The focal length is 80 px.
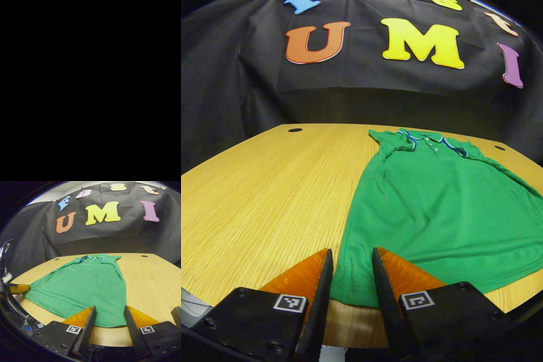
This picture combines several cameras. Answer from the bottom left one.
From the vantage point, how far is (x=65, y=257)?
85.9cm

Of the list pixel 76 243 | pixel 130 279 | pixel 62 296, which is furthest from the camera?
pixel 76 243

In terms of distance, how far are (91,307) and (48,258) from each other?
1.112 meters

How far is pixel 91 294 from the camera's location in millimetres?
220

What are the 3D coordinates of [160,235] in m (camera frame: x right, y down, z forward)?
(0.578, -0.384, 0.432)

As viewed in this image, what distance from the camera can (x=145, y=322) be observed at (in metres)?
0.066

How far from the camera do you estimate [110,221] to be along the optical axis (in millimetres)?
585

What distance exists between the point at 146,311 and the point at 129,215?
2.574 ft

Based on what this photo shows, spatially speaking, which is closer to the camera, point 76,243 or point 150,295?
point 150,295

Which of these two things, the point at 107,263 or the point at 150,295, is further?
the point at 107,263

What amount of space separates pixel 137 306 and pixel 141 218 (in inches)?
29.58

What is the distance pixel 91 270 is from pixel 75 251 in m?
0.569

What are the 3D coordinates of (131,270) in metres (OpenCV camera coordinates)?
(0.177, -0.005, 0.313)

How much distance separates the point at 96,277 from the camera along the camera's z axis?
31.5cm

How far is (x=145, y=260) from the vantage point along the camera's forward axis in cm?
41.3

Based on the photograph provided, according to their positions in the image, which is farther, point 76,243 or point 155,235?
point 76,243

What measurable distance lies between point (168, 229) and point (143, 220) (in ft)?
0.856

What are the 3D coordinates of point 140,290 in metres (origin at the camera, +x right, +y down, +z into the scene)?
(0.136, 0.060, 0.188)

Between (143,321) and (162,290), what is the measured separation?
159 mm

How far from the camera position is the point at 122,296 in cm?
18.6

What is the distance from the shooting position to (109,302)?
0.578 ft

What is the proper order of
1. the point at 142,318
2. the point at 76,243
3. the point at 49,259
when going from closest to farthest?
the point at 142,318 → the point at 76,243 → the point at 49,259

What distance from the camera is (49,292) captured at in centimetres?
24.4
